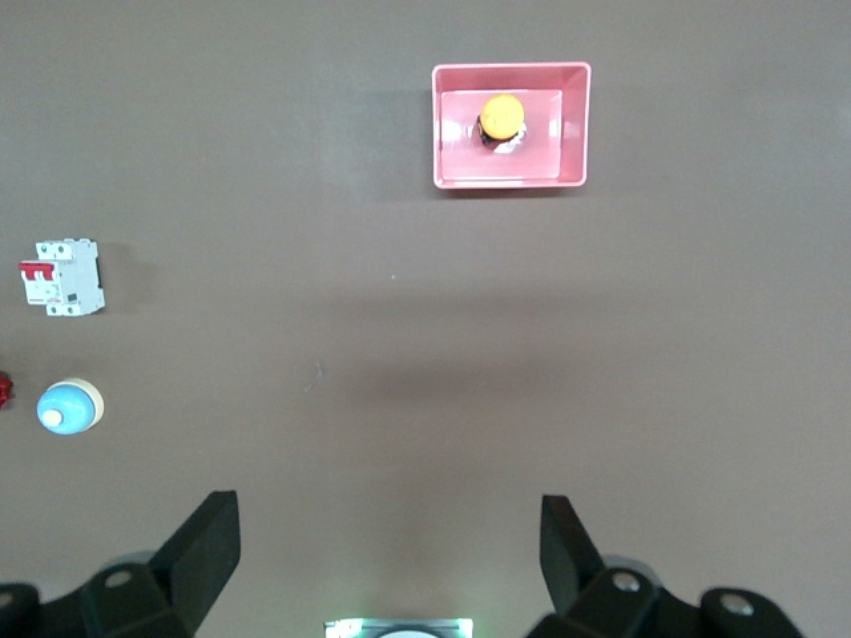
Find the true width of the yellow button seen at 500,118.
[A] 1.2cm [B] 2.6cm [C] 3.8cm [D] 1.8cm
[C] 3.8cm
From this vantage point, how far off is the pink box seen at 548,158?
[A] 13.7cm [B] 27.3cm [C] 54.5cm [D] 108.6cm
[C] 54.5cm
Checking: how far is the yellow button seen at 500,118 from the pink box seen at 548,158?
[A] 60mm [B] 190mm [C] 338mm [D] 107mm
[D] 107mm
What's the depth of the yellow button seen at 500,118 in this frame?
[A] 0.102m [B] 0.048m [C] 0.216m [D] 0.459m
[D] 0.459m
